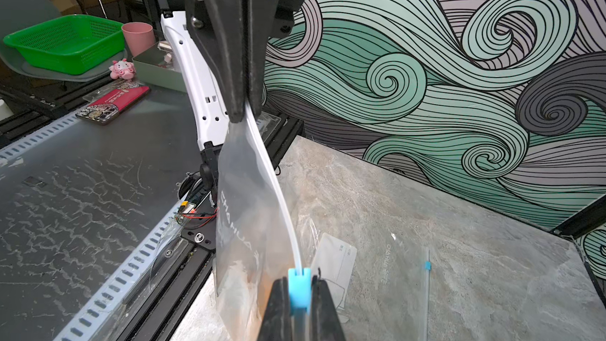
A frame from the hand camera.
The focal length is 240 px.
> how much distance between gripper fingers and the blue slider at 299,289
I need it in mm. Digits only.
7
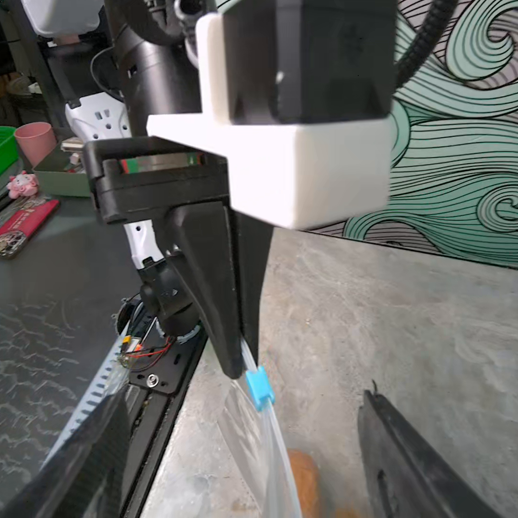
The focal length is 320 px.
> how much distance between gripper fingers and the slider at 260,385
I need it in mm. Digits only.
45
